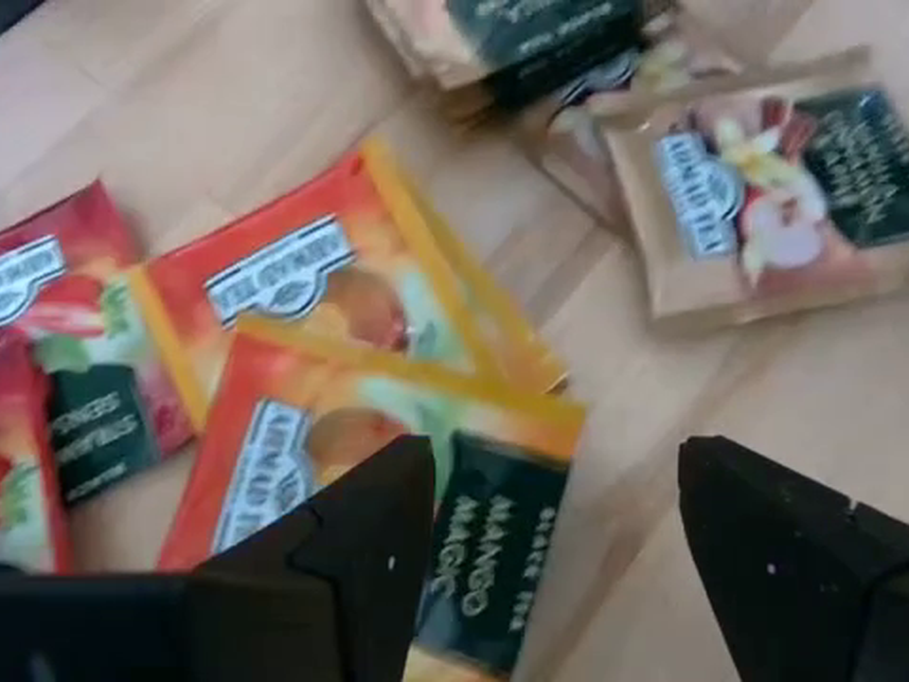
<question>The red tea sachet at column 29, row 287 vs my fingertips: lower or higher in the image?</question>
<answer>higher</answer>
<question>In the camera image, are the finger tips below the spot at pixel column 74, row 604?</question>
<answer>no</answer>
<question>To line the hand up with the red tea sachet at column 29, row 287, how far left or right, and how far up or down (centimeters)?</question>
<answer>left: 12.0 centimeters, up: 1.8 centimeters</answer>
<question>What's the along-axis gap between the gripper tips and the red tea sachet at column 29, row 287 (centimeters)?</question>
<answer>4.3 centimeters</answer>
